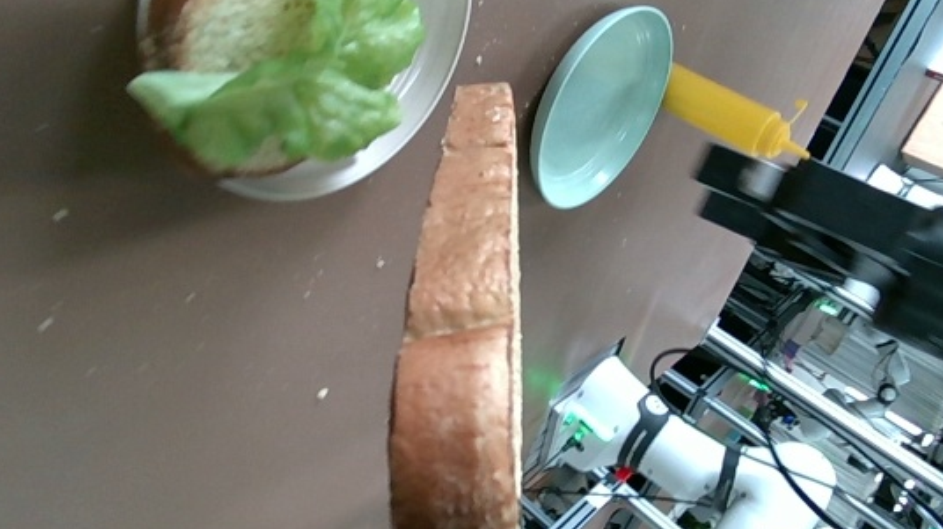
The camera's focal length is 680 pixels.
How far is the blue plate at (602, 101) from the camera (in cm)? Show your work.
Actual size ≈ 19.9 cm
Edges: (547, 200), (651, 7)
Size in pixels = √((651 - 547)² + (200 - 7)²) = 219 px
Distance from the camera = focal length · actual size / size in pixels = 680 · 19.9 / 219 = 61.8 cm
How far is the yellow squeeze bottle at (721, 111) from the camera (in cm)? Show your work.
Actual size ≈ 13.4 cm
Edges: (666, 95), (789, 131)
Size in pixels = √((789 - 666)² + (131 - 95)²) = 128 px
Distance from the camera = focal length · actual size / size in pixels = 680 · 13.4 / 128 = 71.2 cm
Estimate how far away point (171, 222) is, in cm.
37.5
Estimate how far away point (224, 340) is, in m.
0.45
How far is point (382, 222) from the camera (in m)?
0.52
